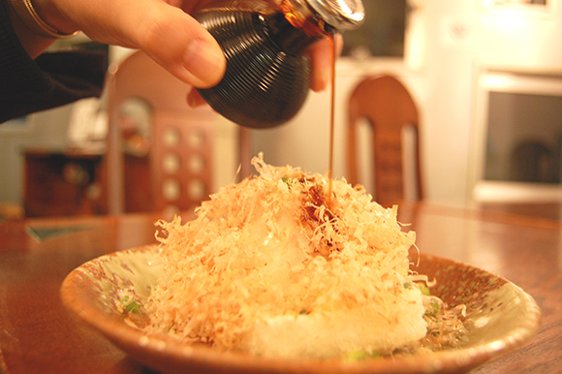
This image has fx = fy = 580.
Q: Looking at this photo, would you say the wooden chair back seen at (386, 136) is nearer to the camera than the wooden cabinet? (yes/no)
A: yes
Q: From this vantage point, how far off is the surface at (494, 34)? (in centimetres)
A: 334
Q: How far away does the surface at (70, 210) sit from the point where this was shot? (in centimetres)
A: 351
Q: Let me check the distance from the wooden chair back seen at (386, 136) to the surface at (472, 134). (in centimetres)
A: 145
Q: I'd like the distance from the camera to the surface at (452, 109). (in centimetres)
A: 330
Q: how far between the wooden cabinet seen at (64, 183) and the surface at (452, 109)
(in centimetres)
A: 235
